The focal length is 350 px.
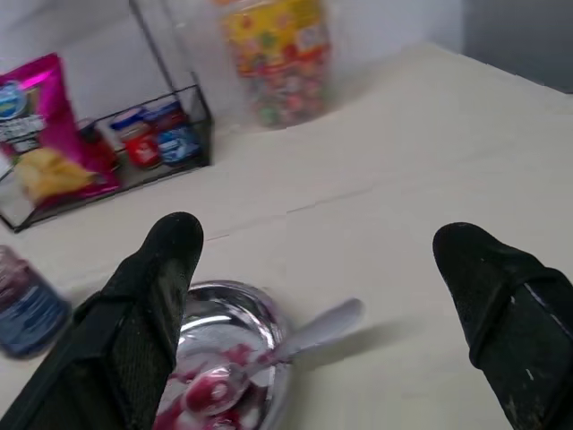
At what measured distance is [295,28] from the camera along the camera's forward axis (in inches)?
17.05

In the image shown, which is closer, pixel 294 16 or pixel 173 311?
pixel 173 311

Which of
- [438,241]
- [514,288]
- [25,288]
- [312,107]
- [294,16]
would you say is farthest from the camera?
[312,107]

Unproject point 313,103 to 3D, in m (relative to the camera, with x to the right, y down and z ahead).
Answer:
(0.043, -0.155, 0.489)

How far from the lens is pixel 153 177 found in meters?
0.49

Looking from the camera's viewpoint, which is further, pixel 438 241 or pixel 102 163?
pixel 102 163

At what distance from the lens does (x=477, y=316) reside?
80mm

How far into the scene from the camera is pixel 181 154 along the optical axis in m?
0.47

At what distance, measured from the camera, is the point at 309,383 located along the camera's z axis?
191 millimetres

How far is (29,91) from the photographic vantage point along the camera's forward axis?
43.4cm

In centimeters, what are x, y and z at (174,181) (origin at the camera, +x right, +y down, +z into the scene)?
(-14.6, -4.6, 47.3)

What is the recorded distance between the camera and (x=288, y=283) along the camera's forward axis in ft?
0.85

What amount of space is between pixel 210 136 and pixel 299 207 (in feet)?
0.95

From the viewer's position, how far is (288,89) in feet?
1.56

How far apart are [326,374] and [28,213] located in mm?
527

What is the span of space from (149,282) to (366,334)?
0.16 metres

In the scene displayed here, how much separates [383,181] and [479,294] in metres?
0.26

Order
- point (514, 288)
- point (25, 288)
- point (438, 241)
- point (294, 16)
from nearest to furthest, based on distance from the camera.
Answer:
point (514, 288)
point (438, 241)
point (25, 288)
point (294, 16)

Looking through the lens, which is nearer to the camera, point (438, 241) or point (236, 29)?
point (438, 241)

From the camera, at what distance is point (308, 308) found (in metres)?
0.23

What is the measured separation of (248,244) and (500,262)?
0.835 ft

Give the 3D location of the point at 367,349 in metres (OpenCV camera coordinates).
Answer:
(0.048, 0.076, 0.197)

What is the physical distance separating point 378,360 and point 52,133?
469 millimetres
